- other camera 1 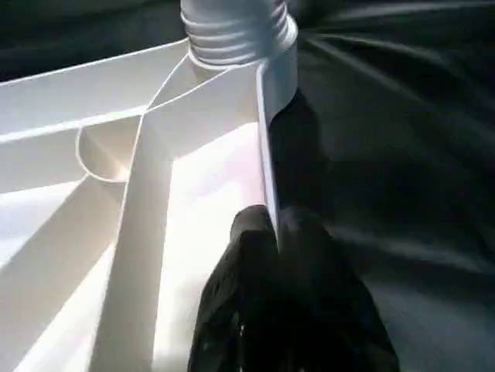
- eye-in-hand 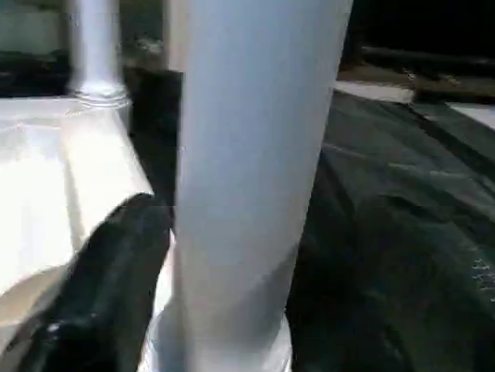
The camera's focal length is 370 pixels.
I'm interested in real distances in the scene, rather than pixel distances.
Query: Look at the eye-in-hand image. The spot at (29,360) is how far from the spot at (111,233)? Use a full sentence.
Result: The segment joining the spot at (111,233) and the spot at (29,360) has a length of 2 cm.
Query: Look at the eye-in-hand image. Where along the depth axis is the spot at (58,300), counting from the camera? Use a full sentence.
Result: The spot at (58,300) has a depth from the camera of 5 cm.
